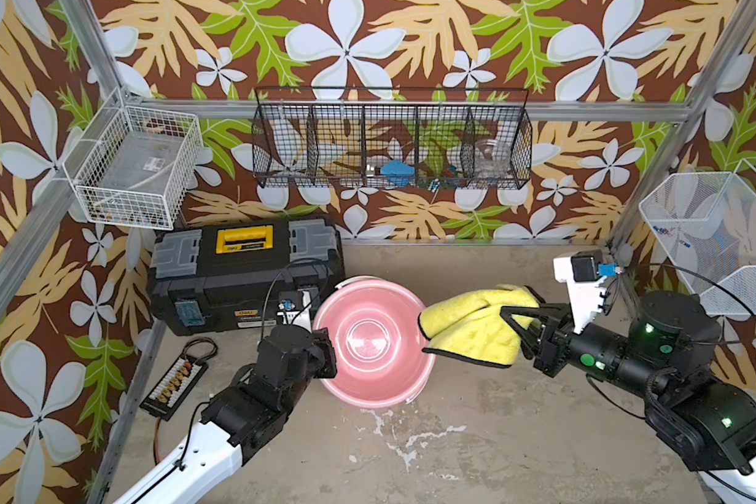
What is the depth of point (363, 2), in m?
0.81
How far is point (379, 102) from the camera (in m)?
0.94
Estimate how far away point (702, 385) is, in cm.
46.6
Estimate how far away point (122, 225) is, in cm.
82.0
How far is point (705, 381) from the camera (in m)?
0.47
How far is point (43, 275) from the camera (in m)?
0.73
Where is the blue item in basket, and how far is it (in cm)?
(397, 172), 96.2 cm
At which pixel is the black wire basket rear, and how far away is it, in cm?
(365, 136), 98.7 cm
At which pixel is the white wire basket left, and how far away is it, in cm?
(134, 166), 87.0 cm
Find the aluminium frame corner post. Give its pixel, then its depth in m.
(744, 23), 0.812 m
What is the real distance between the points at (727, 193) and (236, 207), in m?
1.09
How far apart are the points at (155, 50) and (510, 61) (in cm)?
69.5
